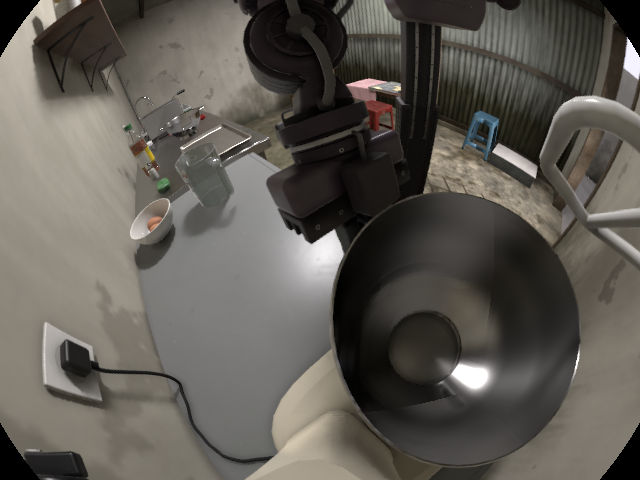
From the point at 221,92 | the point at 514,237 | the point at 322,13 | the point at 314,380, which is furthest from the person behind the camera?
the point at 221,92

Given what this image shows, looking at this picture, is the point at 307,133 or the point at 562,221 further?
the point at 562,221

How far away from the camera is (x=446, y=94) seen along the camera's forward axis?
2.141 metres

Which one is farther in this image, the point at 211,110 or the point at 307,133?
the point at 211,110

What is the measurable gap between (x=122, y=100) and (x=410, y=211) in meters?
2.531

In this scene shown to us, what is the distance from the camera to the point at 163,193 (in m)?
0.662

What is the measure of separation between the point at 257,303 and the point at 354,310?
227mm

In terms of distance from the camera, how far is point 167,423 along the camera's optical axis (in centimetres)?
19.8

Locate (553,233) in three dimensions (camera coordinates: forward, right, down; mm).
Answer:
(1220, 2133, -59)

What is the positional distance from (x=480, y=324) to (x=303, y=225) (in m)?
0.231

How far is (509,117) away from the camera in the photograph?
1648 millimetres

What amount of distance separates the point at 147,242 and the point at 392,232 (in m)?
0.571

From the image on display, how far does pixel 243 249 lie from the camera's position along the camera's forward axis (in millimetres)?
450

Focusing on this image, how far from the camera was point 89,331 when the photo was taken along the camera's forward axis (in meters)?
0.177

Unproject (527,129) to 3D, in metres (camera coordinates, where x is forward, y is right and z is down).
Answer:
(1.529, 2.399, -1.277)

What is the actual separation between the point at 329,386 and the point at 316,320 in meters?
0.115

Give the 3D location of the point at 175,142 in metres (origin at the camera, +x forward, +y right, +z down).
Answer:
(1.023, -0.847, -0.571)

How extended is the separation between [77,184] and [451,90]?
11.106 feet

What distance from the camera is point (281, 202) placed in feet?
0.506

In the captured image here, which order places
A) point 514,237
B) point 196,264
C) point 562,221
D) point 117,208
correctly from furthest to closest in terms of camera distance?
point 562,221, point 117,208, point 196,264, point 514,237

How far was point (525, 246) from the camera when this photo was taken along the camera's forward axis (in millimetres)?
144

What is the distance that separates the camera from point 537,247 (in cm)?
13.1
